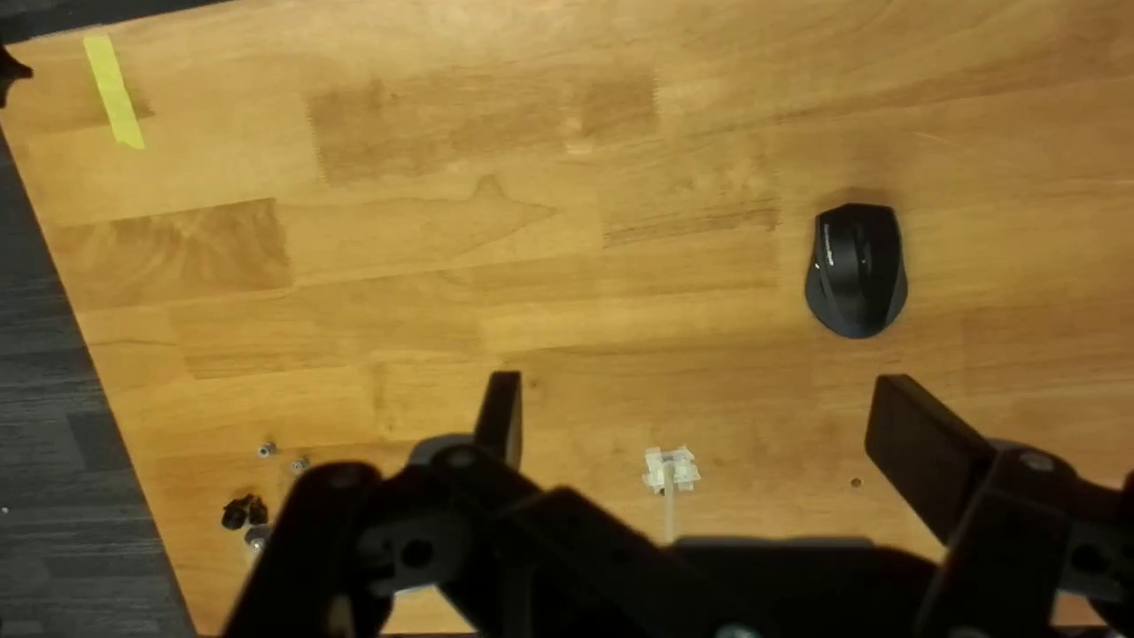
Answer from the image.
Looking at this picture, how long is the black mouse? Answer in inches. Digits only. 3.9
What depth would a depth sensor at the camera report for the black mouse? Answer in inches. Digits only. 18.2
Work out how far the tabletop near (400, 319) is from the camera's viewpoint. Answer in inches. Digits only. 22.3
